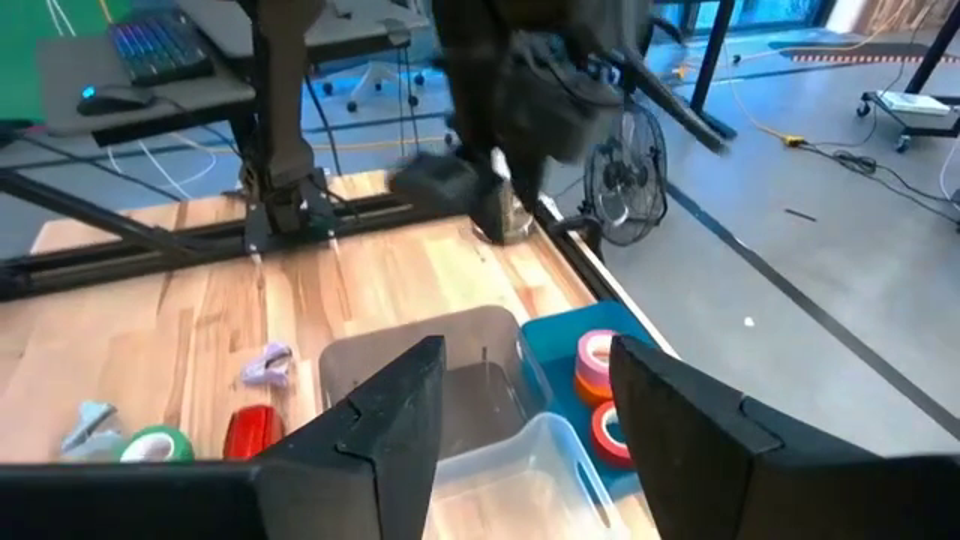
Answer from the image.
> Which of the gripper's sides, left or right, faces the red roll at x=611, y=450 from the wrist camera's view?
Right
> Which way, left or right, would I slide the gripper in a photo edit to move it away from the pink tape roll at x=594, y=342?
Left
